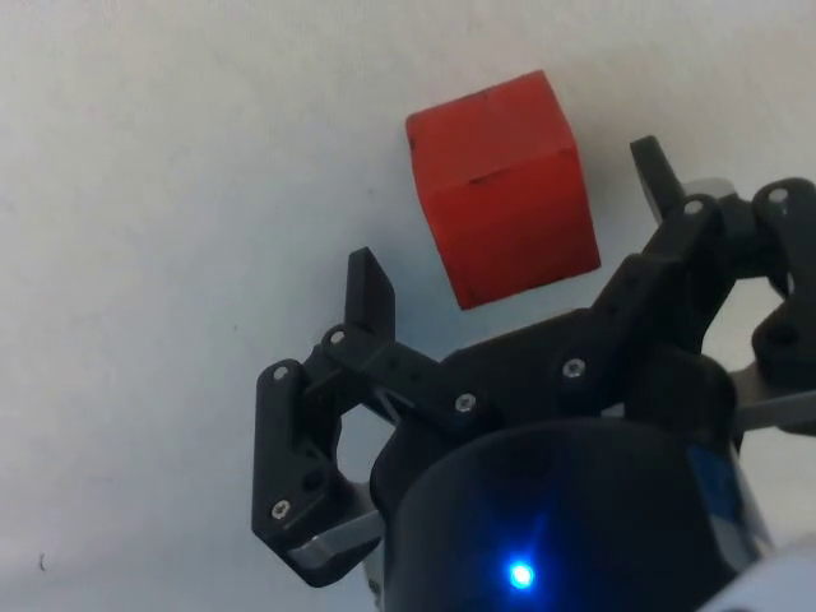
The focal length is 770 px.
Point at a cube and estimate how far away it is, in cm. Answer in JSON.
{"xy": [502, 186], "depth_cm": 23.1}
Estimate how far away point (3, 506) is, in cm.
38.2
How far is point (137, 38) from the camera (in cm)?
24.1
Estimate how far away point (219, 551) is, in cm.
42.4
